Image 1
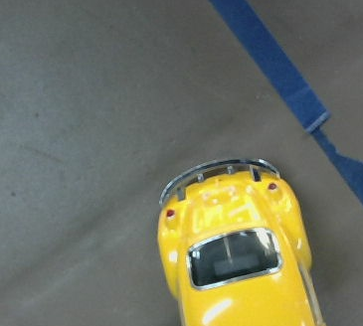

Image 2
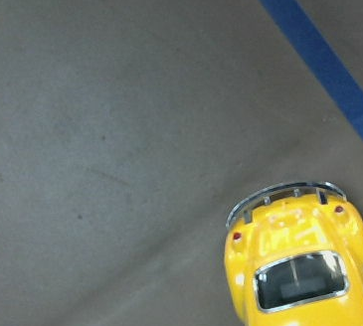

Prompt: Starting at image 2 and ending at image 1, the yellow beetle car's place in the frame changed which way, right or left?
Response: left

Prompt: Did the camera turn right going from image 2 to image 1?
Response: yes

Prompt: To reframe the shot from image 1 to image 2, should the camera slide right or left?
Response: left

